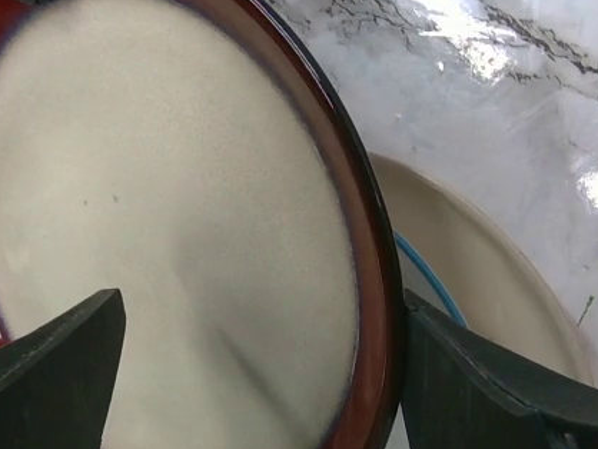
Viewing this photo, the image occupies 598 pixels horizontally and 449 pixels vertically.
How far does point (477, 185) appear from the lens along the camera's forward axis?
0.777 ft

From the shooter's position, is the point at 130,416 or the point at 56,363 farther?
the point at 130,416

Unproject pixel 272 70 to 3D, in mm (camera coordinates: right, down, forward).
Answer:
(-6, -37, 134)

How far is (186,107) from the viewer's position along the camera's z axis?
0.16 metres

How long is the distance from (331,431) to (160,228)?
0.08 metres

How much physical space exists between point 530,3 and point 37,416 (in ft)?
0.73

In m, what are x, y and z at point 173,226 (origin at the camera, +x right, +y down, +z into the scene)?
(-0.038, 0.001, 0.169)

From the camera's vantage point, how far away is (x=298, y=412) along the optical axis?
0.16 m

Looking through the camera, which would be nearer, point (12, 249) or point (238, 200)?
point (238, 200)

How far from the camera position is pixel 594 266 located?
8.75 inches

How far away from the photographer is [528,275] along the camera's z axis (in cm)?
17.3

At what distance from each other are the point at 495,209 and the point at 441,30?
78 mm

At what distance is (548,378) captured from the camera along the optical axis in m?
0.09

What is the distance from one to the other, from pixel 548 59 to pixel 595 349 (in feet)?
0.38

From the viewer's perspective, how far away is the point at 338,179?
132 millimetres

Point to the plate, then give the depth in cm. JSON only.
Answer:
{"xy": [158, 240], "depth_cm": 17.5}

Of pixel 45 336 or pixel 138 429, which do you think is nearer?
pixel 45 336

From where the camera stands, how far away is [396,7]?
24.4 cm
